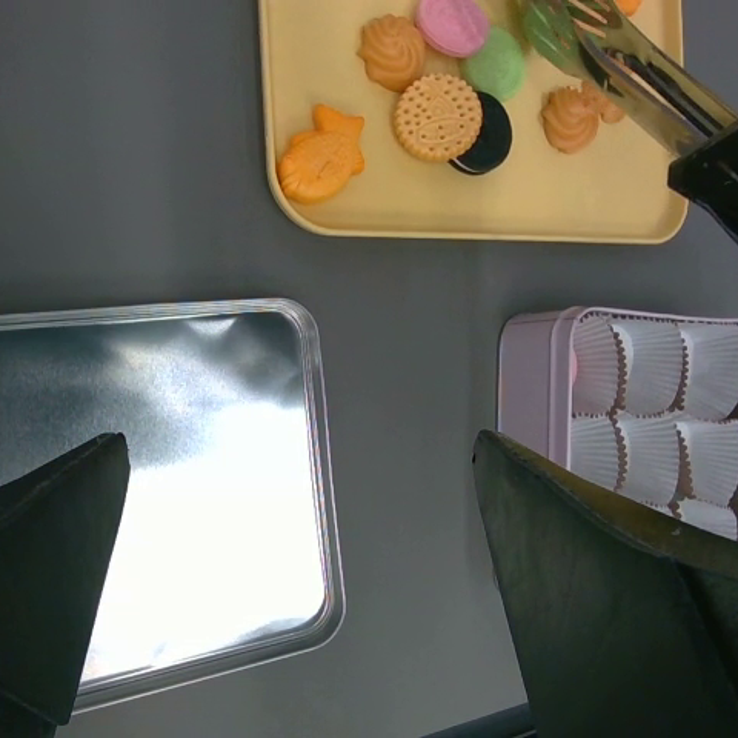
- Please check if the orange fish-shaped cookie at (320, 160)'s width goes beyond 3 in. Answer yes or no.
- no
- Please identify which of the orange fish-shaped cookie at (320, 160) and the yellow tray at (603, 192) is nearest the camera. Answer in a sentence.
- Of the yellow tray at (603, 192) and the orange fish-shaped cookie at (320, 160), the one nearer the lens is the orange fish-shaped cookie.
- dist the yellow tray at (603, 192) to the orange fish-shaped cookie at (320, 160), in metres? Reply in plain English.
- Straight-line distance, the yellow tray at (603, 192) to the orange fish-shaped cookie at (320, 160): 0.217 m.
